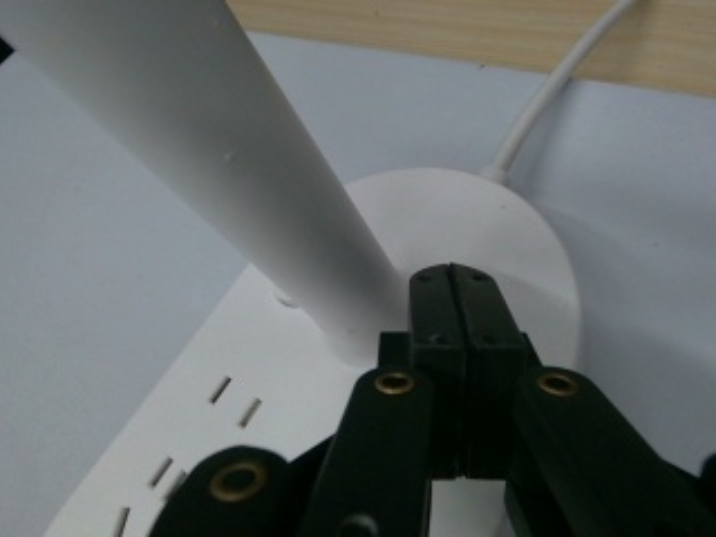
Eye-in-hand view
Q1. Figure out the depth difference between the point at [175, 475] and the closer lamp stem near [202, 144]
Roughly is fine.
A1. Estimated 0.06 metres.

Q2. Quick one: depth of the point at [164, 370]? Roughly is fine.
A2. I'd say 0.19 metres.

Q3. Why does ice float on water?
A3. Ice floats because it is less dense than liquid water.

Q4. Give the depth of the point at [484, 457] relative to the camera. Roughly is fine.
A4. 0.07 metres, roughly.

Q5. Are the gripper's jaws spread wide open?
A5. No, the jaws are closed together.

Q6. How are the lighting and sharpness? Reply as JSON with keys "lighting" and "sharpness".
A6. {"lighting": "dim", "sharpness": "slightly soft"}

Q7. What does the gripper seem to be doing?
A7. Reaching toward a white device's base

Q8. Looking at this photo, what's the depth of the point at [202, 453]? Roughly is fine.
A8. Estimated at 0.13 metres.

